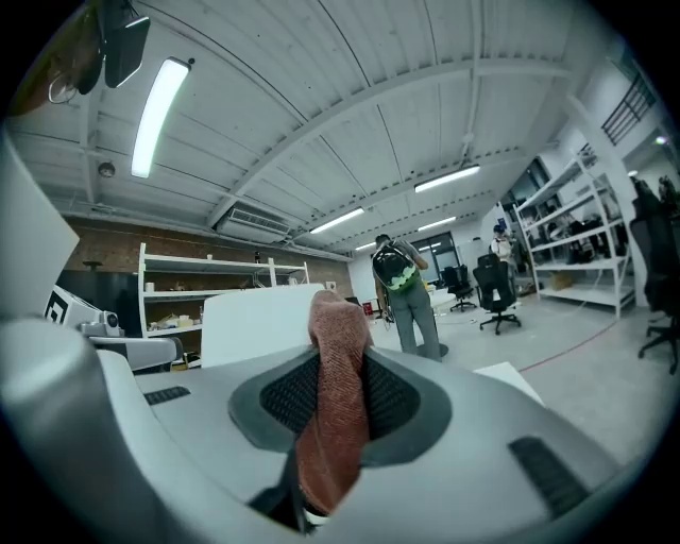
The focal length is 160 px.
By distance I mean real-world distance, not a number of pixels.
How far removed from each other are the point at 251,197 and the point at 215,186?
62.5 cm

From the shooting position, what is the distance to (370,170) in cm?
235.1

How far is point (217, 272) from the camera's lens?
2.459 metres

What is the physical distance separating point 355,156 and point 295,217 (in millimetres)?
1857

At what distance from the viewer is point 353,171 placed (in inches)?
91.41

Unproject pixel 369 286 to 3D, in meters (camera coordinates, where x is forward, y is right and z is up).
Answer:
(5.299, 0.958, -0.658)

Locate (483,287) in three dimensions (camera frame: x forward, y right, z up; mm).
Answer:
(1862, 2074, -300)

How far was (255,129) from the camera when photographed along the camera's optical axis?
127.7 centimetres

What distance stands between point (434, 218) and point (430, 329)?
4.036 m

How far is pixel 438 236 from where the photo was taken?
4691 millimetres

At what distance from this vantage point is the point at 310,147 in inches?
67.72

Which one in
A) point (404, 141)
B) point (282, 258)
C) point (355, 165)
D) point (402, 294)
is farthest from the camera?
point (282, 258)

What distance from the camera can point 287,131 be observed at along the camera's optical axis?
4.653 feet

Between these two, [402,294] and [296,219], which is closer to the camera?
[402,294]

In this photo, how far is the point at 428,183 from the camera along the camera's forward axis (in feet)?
7.338

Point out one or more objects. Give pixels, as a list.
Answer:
- cloth (338, 404)
- lamp (159, 118)

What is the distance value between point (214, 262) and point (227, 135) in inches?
65.64

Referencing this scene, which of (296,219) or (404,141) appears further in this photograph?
(296,219)
